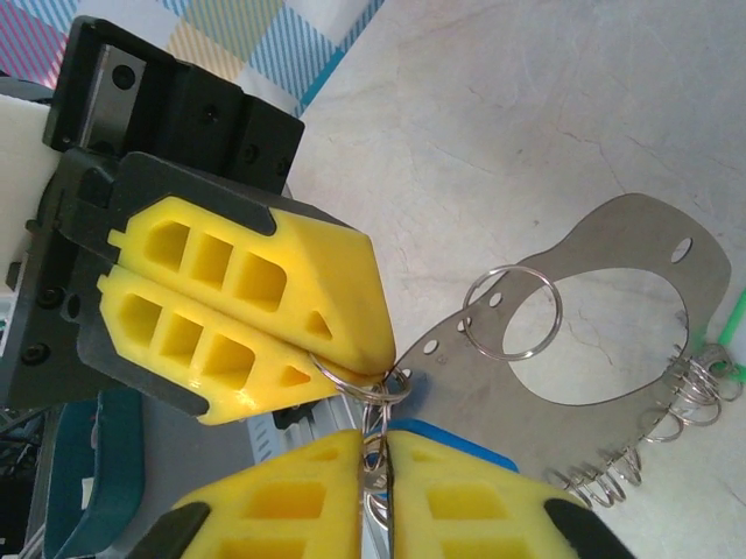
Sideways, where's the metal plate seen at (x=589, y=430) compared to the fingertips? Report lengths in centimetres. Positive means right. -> 11.2
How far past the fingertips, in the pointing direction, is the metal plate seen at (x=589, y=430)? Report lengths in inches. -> 4.3
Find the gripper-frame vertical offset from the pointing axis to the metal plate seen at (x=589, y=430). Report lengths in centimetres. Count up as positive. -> -10.0
